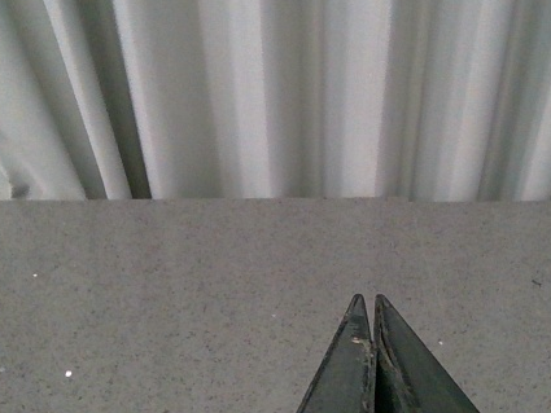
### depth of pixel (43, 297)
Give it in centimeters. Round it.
52 cm.

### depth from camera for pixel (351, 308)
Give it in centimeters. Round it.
10 cm.

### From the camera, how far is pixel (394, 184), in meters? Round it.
0.67 m.

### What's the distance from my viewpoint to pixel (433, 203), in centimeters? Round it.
64 cm.

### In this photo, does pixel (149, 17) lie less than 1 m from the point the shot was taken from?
Yes.

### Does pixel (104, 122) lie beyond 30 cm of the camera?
Yes.

